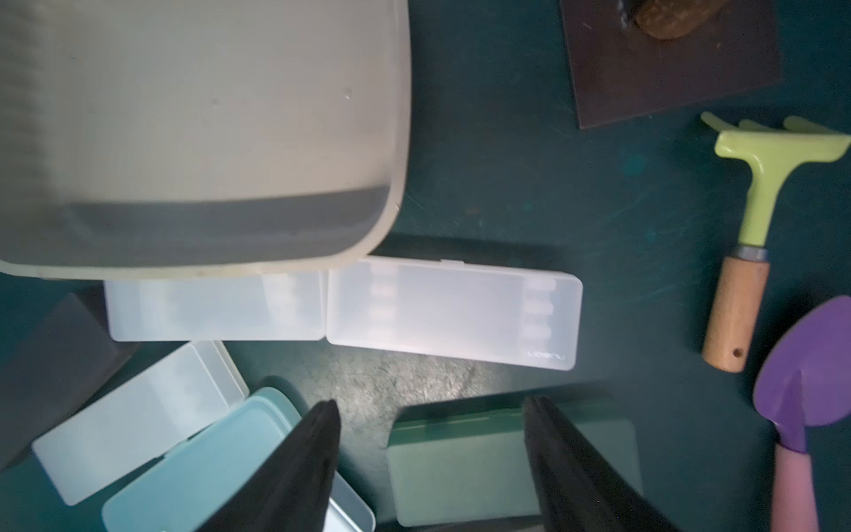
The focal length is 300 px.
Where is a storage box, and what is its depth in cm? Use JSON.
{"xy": [453, 309], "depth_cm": 23.5}
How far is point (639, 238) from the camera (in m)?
0.239
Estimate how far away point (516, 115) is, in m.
0.240
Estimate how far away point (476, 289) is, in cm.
23.3
